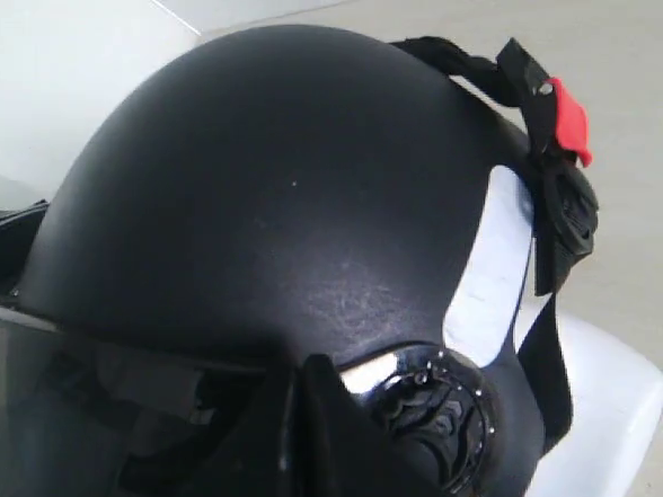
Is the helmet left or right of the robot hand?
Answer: left
